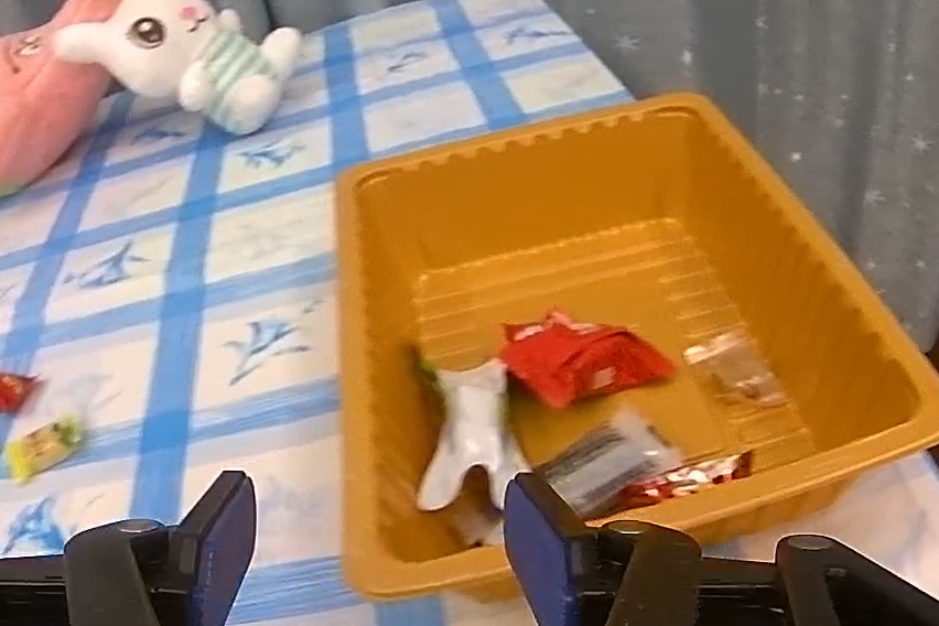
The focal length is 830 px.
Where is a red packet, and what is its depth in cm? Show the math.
Pixel: (561, 358)
Endpoints: (510, 372), (637, 336)
Size in pixels = sqrt((637 - 510)**2 + (372 - 336)**2) = 132 px
Actual size ~ 6.0 cm
Depth = focal length * actual size / size in pixels = 830 * 6.0 / 132 = 37.7 cm
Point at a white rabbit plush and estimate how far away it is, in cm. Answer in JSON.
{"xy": [163, 45], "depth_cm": 61.4}
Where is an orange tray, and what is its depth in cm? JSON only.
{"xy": [647, 219], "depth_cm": 45.7}
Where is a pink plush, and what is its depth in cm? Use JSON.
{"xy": [17, 105], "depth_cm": 64.2}
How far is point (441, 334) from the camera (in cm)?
42.7
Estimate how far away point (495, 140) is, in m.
0.443
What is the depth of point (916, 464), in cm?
28.5
